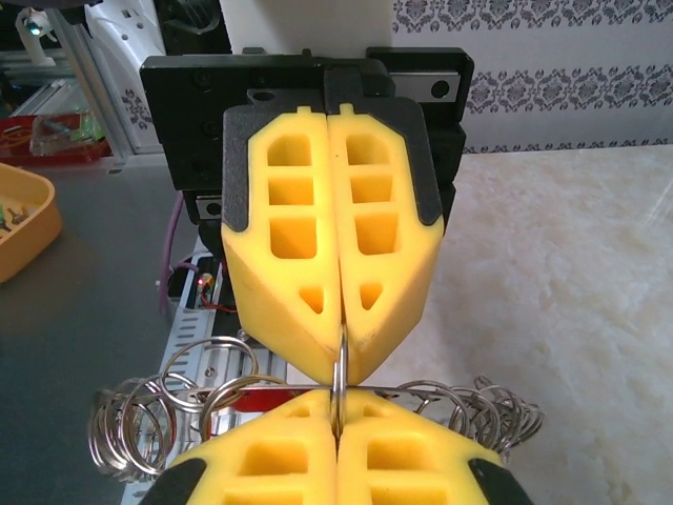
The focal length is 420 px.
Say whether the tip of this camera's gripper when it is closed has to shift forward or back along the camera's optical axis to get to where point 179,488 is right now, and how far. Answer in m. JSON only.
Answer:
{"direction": "back", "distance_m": 0.036}

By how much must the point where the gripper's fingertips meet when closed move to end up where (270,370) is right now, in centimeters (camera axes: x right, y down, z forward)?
(-6.7, 7.9, 32.2)

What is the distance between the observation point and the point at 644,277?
48.3cm

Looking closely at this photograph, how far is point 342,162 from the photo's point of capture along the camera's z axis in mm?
99

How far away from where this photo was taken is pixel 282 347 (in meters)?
0.10

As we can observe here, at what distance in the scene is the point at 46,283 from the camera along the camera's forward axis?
0.50m

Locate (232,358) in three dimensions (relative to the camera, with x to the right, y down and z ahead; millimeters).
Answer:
(-106, 104, 424)

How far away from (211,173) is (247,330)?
62 mm

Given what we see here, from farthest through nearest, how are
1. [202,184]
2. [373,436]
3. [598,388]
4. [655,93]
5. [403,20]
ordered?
[655,93] → [403,20] → [598,388] → [202,184] → [373,436]

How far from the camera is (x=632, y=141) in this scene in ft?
2.46

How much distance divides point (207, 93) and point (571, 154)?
2.294 ft

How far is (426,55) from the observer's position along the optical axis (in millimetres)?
134

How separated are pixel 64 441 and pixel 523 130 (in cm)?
78.2

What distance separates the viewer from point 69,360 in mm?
429

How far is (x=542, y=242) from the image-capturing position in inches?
20.82

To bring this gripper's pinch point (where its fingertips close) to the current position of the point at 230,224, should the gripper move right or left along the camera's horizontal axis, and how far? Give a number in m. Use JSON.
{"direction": "left", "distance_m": 0.024}

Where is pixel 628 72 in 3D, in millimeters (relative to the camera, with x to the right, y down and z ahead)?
(471, -299, 661)

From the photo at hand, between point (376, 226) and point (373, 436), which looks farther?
point (376, 226)

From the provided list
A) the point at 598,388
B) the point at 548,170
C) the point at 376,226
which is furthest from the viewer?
the point at 548,170

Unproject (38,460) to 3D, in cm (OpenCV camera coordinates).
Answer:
(-26.2, 17.8, 35.9)

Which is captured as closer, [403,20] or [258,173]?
[258,173]

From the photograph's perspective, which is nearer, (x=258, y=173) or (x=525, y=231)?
(x=258, y=173)

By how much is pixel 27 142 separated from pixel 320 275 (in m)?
0.86

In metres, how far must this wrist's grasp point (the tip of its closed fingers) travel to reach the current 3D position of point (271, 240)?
0.04

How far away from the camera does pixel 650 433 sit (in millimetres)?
359
